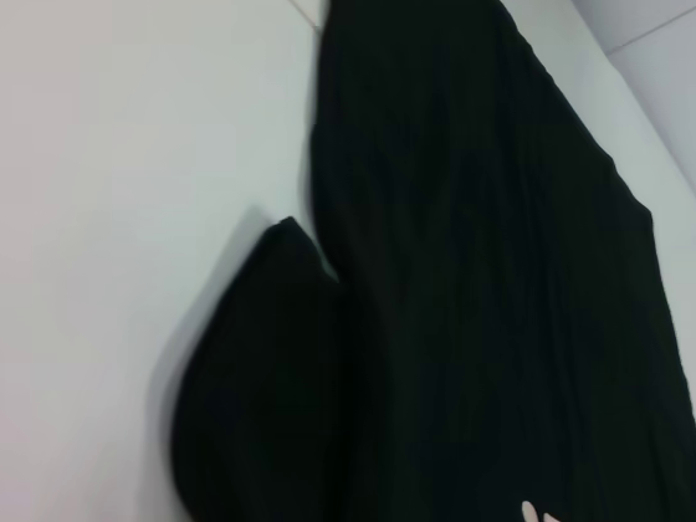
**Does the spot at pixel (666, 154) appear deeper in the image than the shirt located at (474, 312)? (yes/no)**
Yes.

